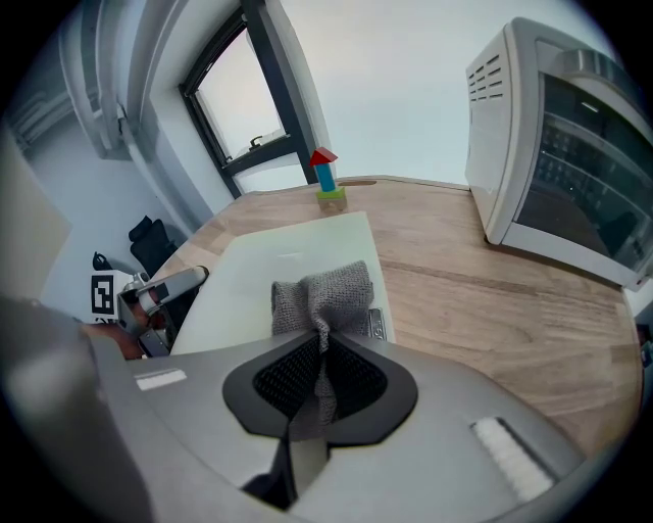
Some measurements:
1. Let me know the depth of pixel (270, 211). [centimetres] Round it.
Around 45 cm.
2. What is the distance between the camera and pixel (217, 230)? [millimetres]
I'd say 496 mm.
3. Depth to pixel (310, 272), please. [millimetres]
151 mm from the camera.
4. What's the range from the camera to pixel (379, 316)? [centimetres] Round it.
I'd say 11 cm.
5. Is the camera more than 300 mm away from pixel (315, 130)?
Yes
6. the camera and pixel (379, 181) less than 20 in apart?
Yes
